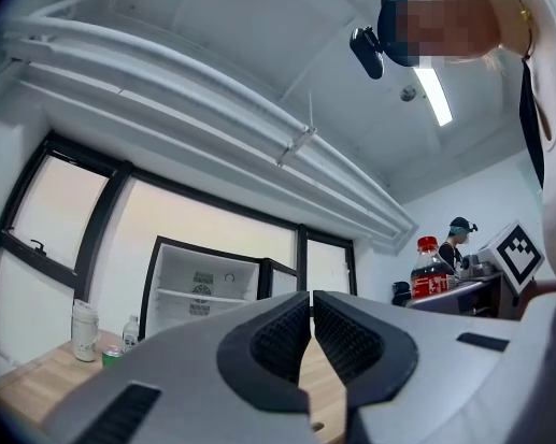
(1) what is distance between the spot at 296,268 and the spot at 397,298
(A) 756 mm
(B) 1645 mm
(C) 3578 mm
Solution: B
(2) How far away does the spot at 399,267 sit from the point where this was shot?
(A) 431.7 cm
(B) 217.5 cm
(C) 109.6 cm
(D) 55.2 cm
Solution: B
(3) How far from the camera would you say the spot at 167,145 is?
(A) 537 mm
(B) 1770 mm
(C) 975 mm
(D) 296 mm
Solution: C
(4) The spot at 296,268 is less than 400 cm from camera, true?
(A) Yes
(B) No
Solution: A
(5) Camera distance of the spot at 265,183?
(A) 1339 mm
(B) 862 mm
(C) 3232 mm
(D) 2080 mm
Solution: A
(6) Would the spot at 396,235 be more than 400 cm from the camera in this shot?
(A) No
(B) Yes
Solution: A
